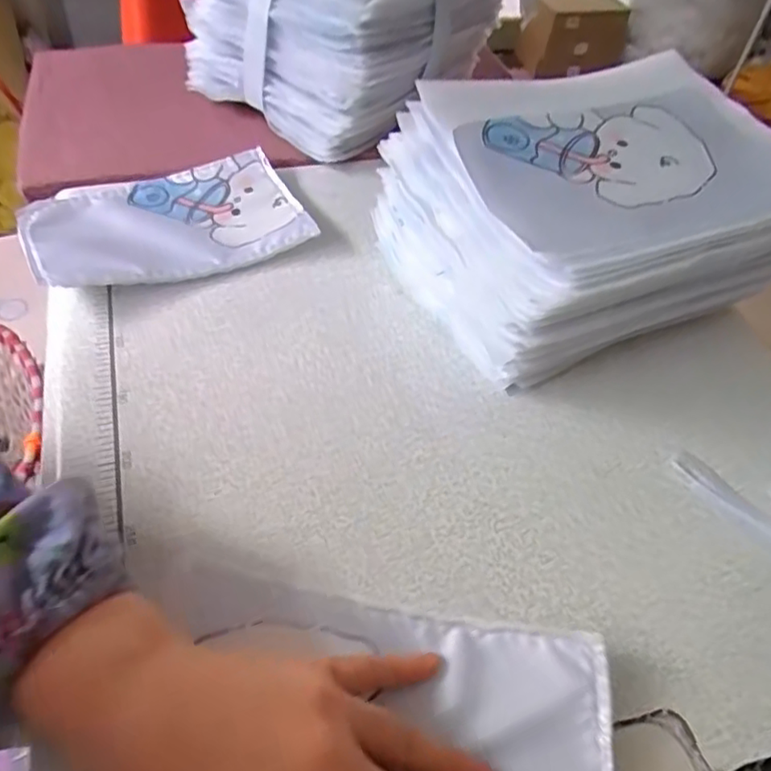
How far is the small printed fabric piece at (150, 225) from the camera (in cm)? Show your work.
Edges: (25, 258), (297, 198)
Real size ~ 22.0 cm
Apparent size = sqrt((297 - 25)**2 + (258 - 198)**2) = 279 px
Focal length ~ 630 px
Distance = focal length * real size / apparent size = 630 * 22.0 / 279 = 49.7 cm
